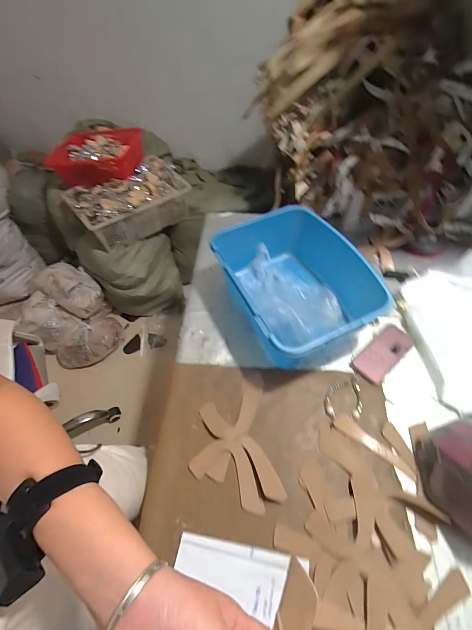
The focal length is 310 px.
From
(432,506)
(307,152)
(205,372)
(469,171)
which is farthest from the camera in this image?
(307,152)

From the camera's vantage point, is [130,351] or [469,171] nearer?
[469,171]

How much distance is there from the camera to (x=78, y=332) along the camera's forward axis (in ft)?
4.65

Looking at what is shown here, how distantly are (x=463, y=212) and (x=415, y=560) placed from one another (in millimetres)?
839

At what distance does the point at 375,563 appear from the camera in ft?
1.60

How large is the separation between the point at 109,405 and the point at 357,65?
155.0cm

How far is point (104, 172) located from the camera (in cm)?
129.9

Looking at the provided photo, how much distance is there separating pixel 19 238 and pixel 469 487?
6.054 ft

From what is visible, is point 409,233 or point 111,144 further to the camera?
point 111,144

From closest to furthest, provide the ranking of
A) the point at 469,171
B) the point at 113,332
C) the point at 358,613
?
1. the point at 358,613
2. the point at 469,171
3. the point at 113,332

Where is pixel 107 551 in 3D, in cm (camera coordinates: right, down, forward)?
(-10.0, 18.5, 23.8)

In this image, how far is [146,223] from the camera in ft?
4.27

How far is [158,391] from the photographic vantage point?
1.38 m

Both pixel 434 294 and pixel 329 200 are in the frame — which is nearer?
pixel 434 294

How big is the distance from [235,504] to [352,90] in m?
1.13

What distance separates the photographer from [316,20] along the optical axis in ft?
3.31

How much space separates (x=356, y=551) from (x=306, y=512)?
0.09m

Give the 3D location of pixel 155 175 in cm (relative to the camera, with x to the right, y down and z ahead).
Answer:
(-36.8, -63.1, 138.7)

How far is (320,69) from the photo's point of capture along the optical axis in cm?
92.8

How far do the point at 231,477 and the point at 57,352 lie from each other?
1174 mm

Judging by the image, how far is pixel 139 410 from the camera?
4.406ft

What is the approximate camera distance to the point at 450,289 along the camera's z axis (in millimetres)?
754

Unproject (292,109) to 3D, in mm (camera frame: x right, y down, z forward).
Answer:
(187, -683, 1016)
